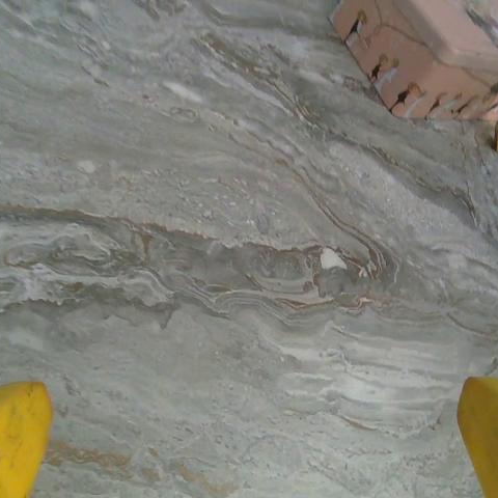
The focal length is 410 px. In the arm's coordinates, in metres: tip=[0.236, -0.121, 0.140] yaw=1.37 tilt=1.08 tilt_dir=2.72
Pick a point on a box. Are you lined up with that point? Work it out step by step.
Box: pixel (436, 57)
Where the gripper would land, going straight down: (150, 463)
Error right in the picture ≈ 0.207 m
Error up in the picture ≈ 0.341 m
Picture right, in the arm's axes = (cos(yaw), sin(yaw)) = (cos(1.37), sin(1.37)) = (0.199, 0.980)
Picture up, in the arm's axes = (-sin(yaw), cos(yaw)) = (-0.980, 0.199)
Move = error right × picture right + error up × picture up = 0.207 × (0.199, 0.980) + 0.341 × (-0.980, 0.199) = (-0.293, 0.271) m
New position = tip + move = (0.236, -0.121) + (-0.293, 0.271) = (-0.057, 0.150) m
Length of the move = √((-0.293)² + 0.271²) = 0.399 m
Lined up (within 0.02 m)? 0.399 ≥ 0.02, so no
